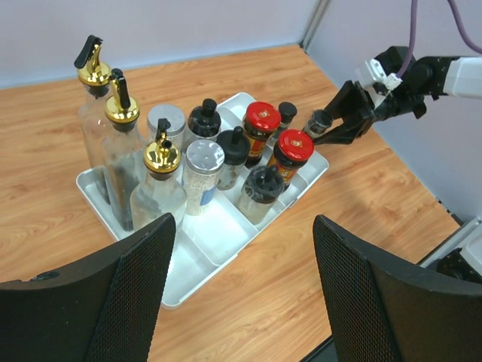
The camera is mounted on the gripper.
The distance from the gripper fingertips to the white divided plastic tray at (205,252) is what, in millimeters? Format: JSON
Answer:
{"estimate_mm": 380}
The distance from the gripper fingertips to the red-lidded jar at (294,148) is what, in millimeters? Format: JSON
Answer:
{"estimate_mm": 375}
